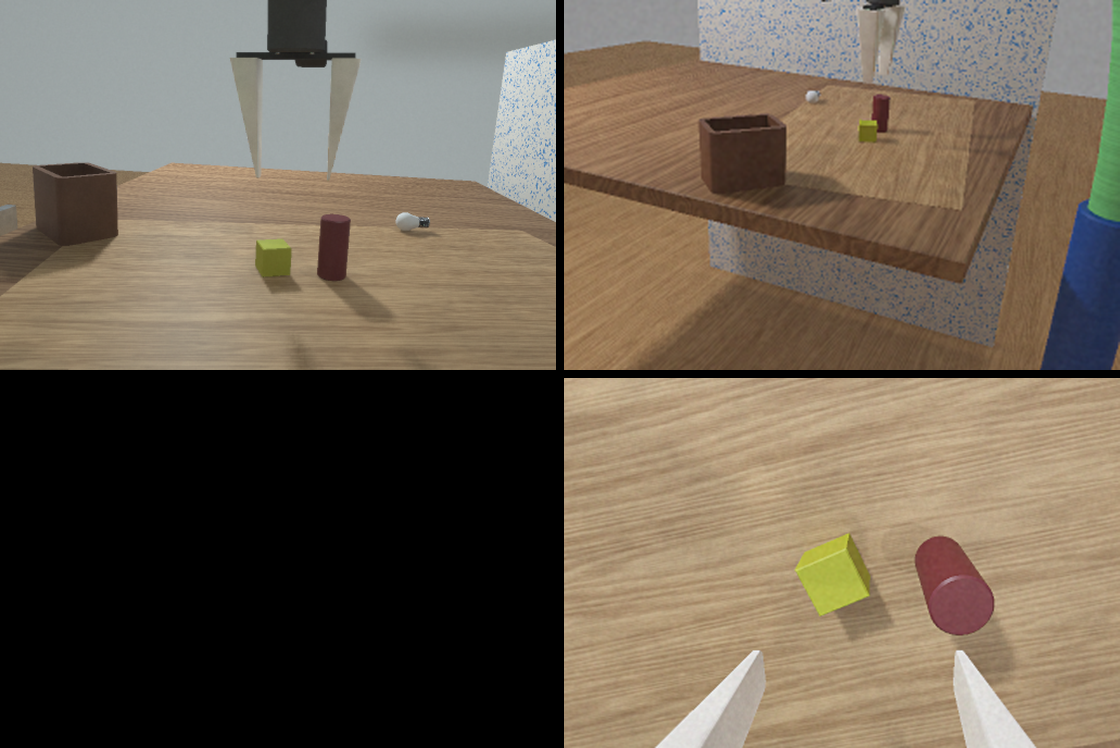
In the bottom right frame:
Compute the x-y correction (tool frame, no approach) needed to point the gripper at the cube at (834,575).
left by 0.7 inches; up by 0.2 inches
What's the depth of the cylinder at (952,587) in this frame?
7.1 inches
What planar move lines the claw up with the cylinder at (952,587), no forward motion?
right by 1.6 inches; up by 0.5 inches
How far forward, along the gripper's axis, is the cube at (834,575) from the tips of the jaws?
2.9 inches
